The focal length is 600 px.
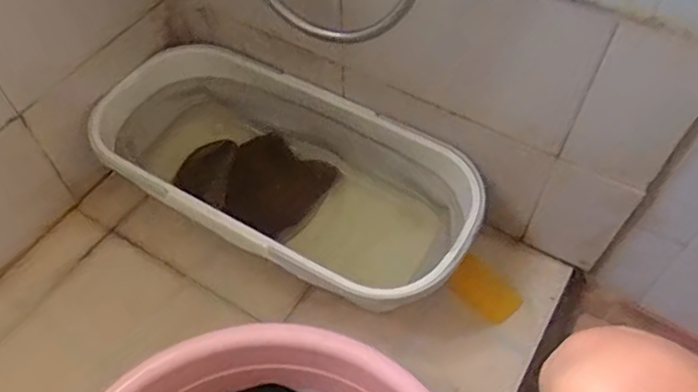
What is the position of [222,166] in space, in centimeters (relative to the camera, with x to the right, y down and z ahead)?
(-19.1, -4.5, 90.5)

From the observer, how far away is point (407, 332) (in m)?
0.773

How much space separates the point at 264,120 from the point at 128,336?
36.6cm

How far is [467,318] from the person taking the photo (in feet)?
2.609

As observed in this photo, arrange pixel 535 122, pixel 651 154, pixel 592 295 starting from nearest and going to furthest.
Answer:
pixel 651 154, pixel 535 122, pixel 592 295

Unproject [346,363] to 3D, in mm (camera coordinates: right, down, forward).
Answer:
(-2, 167, 597)

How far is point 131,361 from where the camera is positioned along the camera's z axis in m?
0.781

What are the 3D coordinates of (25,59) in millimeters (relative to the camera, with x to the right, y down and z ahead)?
(-389, -164, 722)

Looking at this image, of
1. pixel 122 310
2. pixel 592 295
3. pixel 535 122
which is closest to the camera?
pixel 535 122

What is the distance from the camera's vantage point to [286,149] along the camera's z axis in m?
0.901

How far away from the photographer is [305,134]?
0.911 m

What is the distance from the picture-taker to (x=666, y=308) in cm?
82.9

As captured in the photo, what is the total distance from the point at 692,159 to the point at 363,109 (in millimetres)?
401

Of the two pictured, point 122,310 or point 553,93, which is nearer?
point 553,93

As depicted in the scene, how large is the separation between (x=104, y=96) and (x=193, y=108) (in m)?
0.133

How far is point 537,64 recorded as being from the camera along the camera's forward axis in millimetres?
636

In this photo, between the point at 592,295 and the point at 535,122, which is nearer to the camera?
the point at 535,122

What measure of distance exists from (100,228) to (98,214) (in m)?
0.024

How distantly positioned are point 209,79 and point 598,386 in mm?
690

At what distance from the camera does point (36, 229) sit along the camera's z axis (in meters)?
0.854

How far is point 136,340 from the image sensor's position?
0.788m

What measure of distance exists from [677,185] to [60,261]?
0.790 meters

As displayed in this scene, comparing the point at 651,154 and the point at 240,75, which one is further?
the point at 240,75
